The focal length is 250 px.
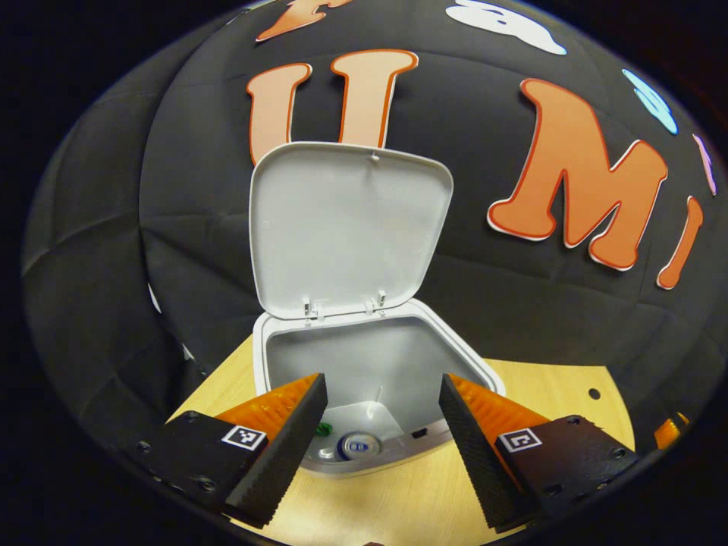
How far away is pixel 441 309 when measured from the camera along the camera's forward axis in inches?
20.24

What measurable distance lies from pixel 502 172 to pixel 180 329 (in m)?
1.106

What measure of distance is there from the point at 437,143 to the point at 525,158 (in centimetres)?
15.8

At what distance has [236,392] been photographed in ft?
1.284

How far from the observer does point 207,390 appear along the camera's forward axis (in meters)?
0.372

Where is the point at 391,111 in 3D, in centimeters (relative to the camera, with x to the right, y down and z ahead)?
(4.1, -32.1, 33.2)

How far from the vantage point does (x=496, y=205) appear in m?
0.366

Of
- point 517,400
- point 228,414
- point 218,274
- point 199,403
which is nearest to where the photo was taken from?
point 228,414

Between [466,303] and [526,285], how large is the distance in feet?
0.463

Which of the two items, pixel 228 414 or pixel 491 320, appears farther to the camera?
pixel 491 320

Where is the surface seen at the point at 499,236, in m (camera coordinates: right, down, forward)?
(0.248, -0.077, 0.394)

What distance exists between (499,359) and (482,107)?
0.665 metres

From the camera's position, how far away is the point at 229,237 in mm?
560

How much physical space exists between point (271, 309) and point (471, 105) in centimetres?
46.1

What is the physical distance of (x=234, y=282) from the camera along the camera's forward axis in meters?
0.627

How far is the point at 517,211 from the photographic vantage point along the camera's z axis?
14.08 inches

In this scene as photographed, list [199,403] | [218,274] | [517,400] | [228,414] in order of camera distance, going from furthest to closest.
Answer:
[218,274]
[517,400]
[199,403]
[228,414]

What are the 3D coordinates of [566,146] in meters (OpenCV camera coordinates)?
(0.347, -0.258, 0.253)

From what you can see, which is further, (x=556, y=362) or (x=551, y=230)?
(x=556, y=362)

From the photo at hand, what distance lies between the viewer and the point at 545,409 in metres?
0.348

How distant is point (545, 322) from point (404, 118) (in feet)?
1.931

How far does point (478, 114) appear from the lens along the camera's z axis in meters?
0.290

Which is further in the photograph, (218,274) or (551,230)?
(218,274)
